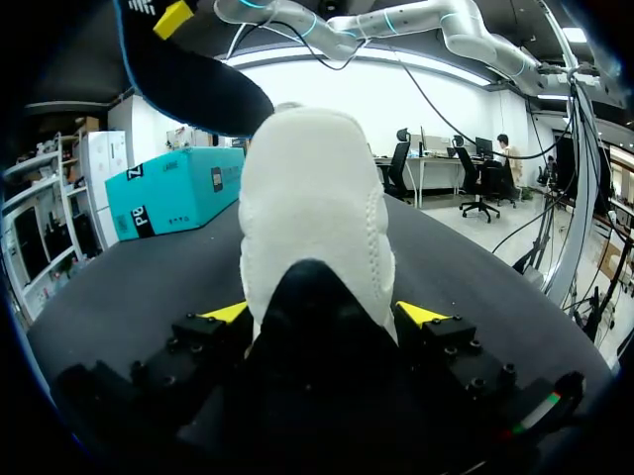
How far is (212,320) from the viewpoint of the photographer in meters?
0.071

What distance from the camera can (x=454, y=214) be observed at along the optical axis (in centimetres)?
249.0

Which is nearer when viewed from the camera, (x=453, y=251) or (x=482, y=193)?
(x=453, y=251)

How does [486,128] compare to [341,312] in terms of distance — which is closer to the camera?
[341,312]

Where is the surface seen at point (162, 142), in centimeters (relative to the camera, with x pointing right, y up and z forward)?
(-284.5, 161.0, 267.3)

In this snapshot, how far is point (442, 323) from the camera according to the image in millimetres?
71

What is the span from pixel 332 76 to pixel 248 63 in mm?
1341

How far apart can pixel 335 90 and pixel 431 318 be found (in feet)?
11.087

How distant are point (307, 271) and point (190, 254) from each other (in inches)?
10.02

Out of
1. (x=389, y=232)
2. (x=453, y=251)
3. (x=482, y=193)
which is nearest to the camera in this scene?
(x=453, y=251)

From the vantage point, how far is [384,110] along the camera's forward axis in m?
2.776

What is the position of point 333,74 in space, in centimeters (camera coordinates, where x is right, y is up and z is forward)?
(17.7, 243.3, 253.7)

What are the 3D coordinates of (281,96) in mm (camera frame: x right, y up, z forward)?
(-602, 2055, 2623)

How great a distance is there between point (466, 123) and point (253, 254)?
14.438 ft

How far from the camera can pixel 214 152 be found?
1.368 feet

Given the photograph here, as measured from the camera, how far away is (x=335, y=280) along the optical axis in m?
0.069

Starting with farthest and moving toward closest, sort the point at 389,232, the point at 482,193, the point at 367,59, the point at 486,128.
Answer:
the point at 486,128
the point at 367,59
the point at 482,193
the point at 389,232

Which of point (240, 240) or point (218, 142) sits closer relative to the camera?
point (240, 240)

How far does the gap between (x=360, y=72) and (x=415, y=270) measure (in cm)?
350.9

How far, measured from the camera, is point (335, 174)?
68 millimetres

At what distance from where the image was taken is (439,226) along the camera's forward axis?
0.891 feet

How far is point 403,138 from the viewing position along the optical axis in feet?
6.921

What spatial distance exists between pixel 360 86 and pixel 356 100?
262 mm
